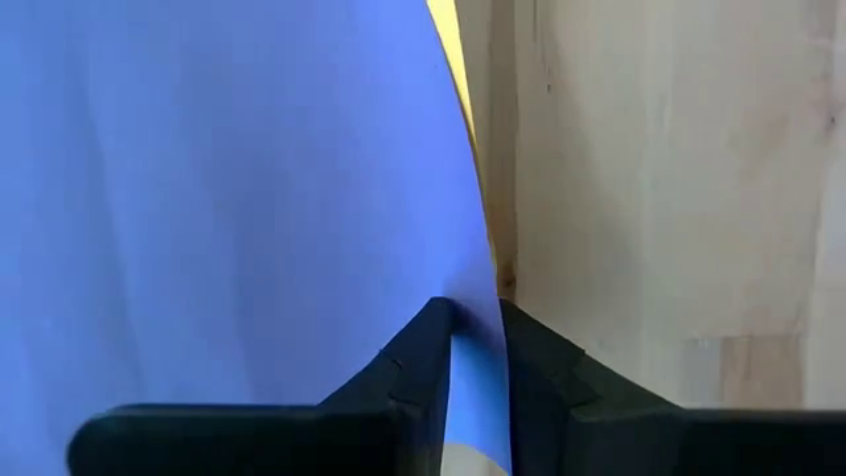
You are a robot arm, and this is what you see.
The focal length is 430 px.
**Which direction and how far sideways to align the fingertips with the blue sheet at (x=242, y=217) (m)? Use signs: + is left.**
+0.059

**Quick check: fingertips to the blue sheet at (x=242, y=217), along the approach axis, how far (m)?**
0.013

